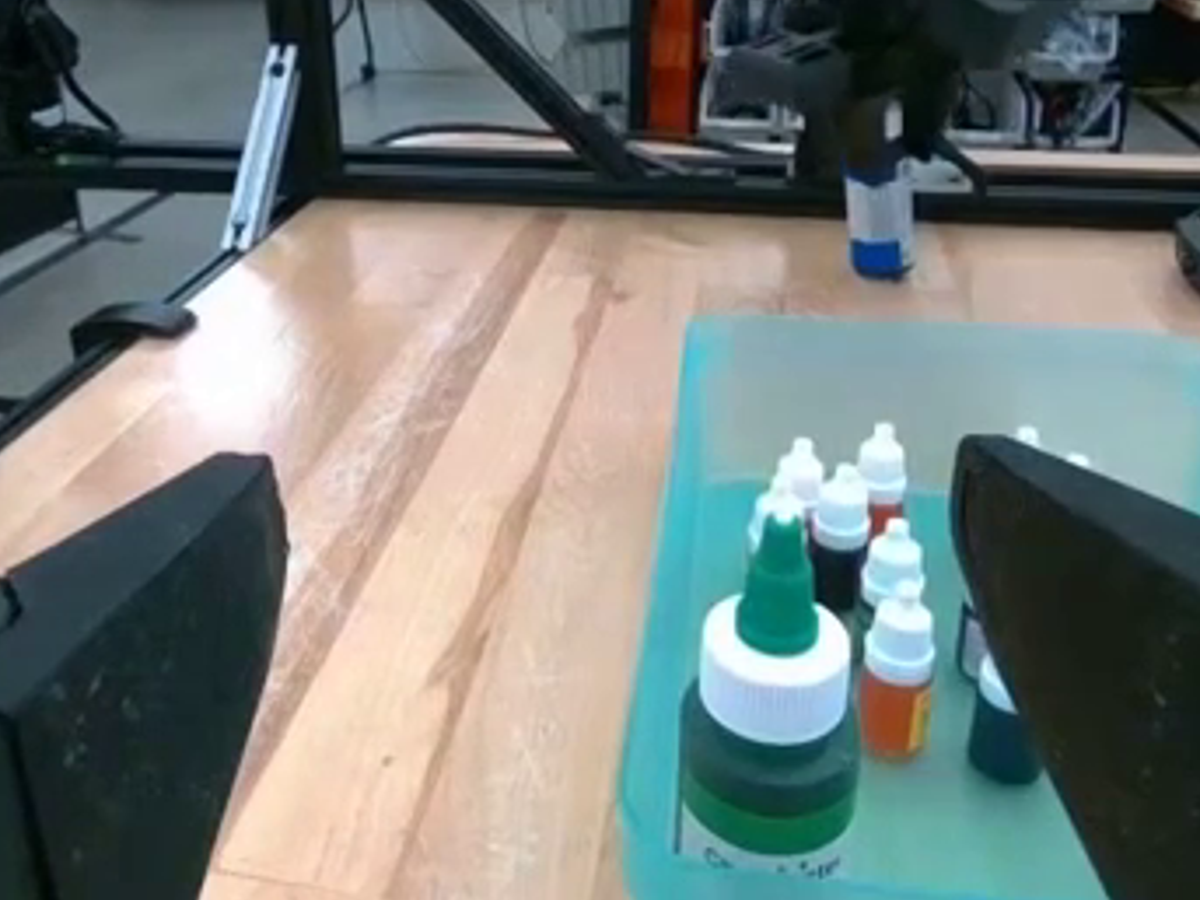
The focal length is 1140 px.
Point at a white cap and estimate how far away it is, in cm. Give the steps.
Position in the image: (778, 698)
Opposite edges: (699, 664), (849, 682)
Apparent size = sqrt((849 - 699)^2 + (682 - 664)^2) = 151 px
Physical size: about 2.8 cm
Depth = focal length * physical size / apparent size = 1140 * 2.8 / 151 = 21.1 cm
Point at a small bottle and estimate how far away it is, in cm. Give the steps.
Position in the image: (904, 649)
Opposite edges: (897, 590), (897, 758)
Apparent size = 758 - 590 = 168 px
Physical size: about 4.4 cm
Depth = focal length * physical size / apparent size = 1140 * 4.4 / 168 = 29.9 cm
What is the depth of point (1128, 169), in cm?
75.4
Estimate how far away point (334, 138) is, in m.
0.792
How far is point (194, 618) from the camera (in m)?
0.080
